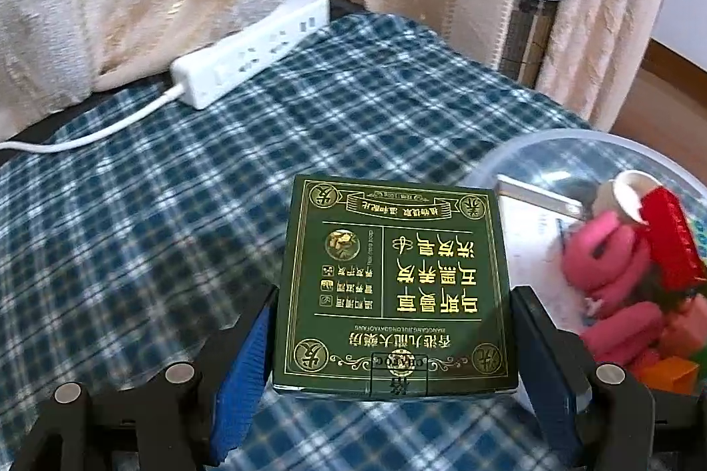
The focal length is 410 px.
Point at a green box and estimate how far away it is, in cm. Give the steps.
Location: (394, 285)
Edge pixels: (280, 283), (509, 295)
Apparent size = sqrt((509 - 280)^2 + (295 - 283)^2) = 229 px
Real size: about 6.4 cm
Depth = focal length * real size / apparent size = 410 * 6.4 / 229 = 11.5 cm
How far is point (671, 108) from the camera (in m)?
1.780
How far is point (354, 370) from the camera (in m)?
0.095
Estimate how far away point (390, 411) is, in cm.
17.8
